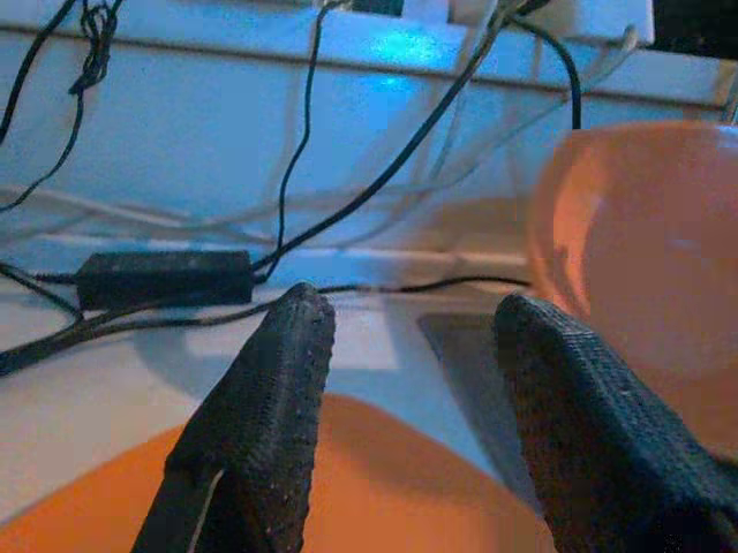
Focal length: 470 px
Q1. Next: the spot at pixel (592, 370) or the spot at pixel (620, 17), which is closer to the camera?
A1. The spot at pixel (592, 370).

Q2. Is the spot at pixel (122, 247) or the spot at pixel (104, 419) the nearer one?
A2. The spot at pixel (104, 419).

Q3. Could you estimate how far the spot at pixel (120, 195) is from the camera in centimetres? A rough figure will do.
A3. Approximately 41 cm.

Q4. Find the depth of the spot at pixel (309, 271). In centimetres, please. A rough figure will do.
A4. Approximately 44 cm.

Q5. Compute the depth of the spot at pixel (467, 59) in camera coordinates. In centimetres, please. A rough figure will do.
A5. Approximately 38 cm.

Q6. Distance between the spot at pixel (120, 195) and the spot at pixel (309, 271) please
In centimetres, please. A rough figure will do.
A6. Approximately 18 cm.

